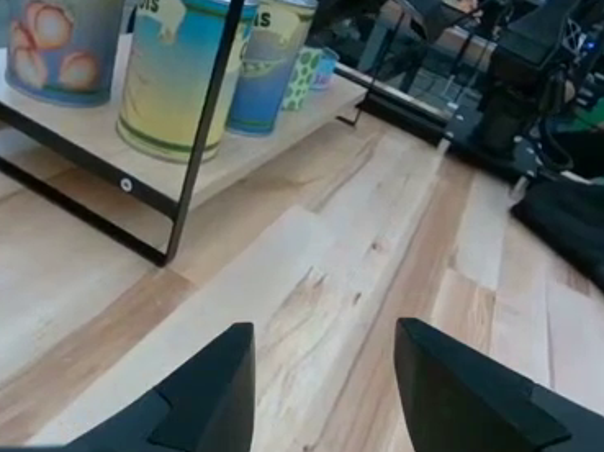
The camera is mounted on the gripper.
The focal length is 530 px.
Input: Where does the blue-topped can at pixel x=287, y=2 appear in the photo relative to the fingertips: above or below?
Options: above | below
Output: above
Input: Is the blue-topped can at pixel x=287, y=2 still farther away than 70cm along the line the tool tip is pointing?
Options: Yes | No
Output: No
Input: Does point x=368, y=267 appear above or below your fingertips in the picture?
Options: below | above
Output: above
